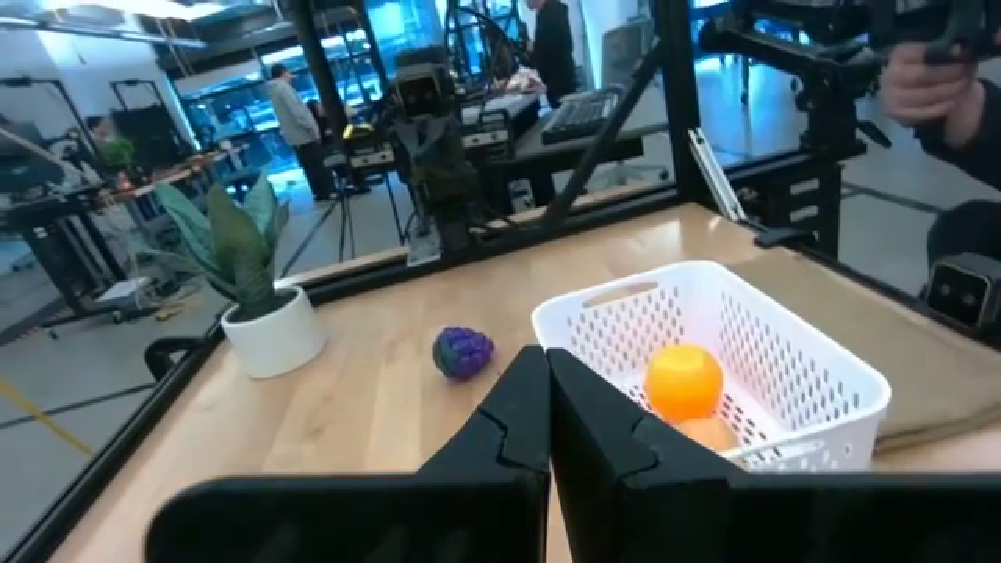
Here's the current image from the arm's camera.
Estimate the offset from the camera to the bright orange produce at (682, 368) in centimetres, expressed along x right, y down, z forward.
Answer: [12.3, 5.6, 34.8]
